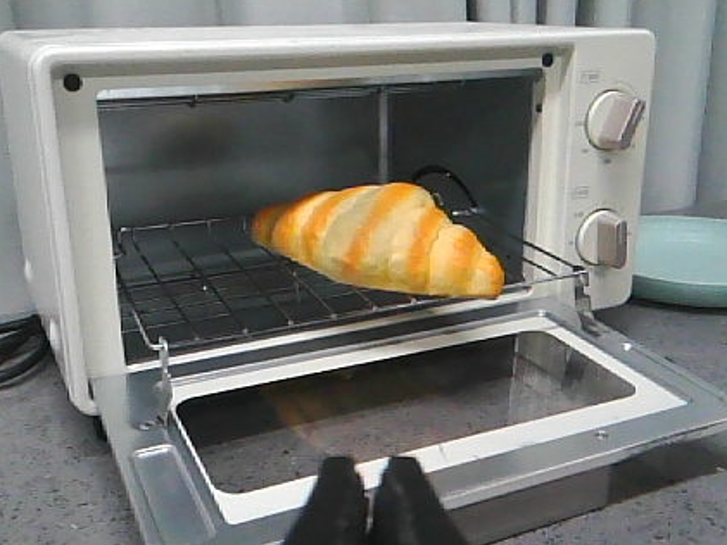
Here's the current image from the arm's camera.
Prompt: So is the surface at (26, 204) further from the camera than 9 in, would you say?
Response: Yes.

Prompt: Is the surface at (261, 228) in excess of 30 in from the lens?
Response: No.

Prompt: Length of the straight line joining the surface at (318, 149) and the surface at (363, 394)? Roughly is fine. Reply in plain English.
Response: The actual distance between the surface at (318, 149) and the surface at (363, 394) is close to 9 in.

